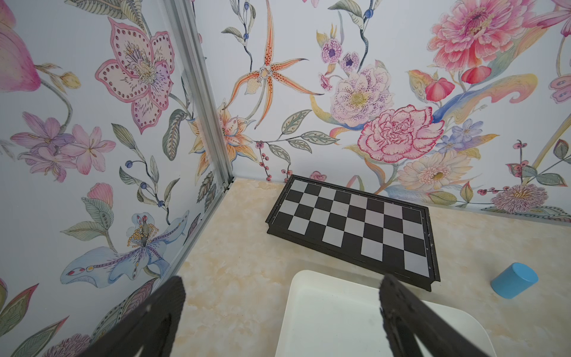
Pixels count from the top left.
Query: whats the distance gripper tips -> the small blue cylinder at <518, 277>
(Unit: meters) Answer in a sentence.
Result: The small blue cylinder at <518, 277> sits 0.424 meters from the gripper's fingertips.
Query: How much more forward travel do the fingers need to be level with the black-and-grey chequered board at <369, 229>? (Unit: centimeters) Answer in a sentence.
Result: Along the gripper's pointing direction, the black-and-grey chequered board at <369, 229> lies ahead of the fingertips by 24.4 centimeters.
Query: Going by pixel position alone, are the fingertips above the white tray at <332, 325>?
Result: Yes.
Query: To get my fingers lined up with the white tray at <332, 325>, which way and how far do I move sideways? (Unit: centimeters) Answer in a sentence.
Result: The lateral offset of the white tray at <332, 325> from the gripper fingertips is 7.6 centimeters right.
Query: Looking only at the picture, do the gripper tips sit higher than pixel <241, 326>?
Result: Yes.
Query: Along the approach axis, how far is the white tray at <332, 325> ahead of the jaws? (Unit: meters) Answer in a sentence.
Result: The white tray at <332, 325> lies ahead of the gripper tips, along the gripper axis, by 0.116 meters.
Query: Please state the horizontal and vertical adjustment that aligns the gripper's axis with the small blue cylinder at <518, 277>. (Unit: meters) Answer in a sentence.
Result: The in-plane displacement from the gripper axis to the small blue cylinder at <518, 277> amounts to 0.357 meters right and 0.179 meters down.
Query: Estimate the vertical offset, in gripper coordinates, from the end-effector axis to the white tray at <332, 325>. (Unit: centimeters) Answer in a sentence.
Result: In the tool frame, the vertical correction needed to align with the white tray at <332, 325> is 24.9 centimeters down.
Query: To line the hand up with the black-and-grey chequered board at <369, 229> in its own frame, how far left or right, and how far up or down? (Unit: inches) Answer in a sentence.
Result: Aligning the claw with the black-and-grey chequered board at <369, 229> in the tool frame takes 6.8 inches right and 7.2 inches down.
